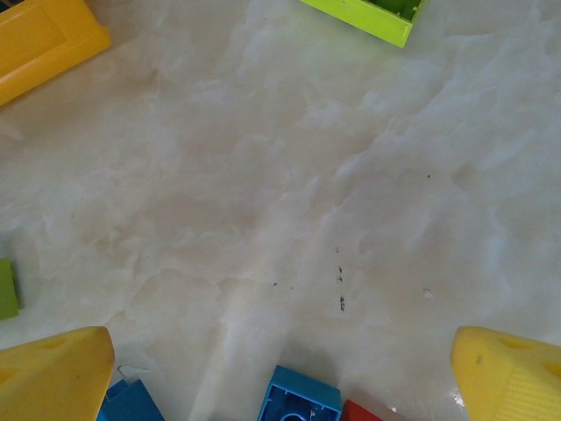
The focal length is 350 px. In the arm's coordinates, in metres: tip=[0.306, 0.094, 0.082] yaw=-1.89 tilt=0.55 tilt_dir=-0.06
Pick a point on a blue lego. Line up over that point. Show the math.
Blue lego: pixel (294, 398)
Spot straight below the gripper: (305, 299)
Gap right in the image ≈ -0.004 m
Gap up in the image ≈ -0.040 m
Image right, in the arm's axes = (cos(yaw), sin(yaw)) = (cos(-1.89), sin(-1.89)) = (-0.314, -0.949)
Image up, in the arm's axes = (-sin(yaw), cos(yaw)) = (0.949, -0.314)
Move = gap right * image right + gap up * image up = -0.004 * (-0.314, -0.949) + (-0.040) * (0.949, -0.314) = (-0.037, 0.016) m
Target = tip + move = (0.306, 0.094) + (-0.037, 0.016) = (0.269, 0.110) m
Length of the move = sqrt((-0.037)^2 + 0.016^2) = 0.040 m
Lined up before moving (within 0.02 m)? 0.040 >= 0.02, so no
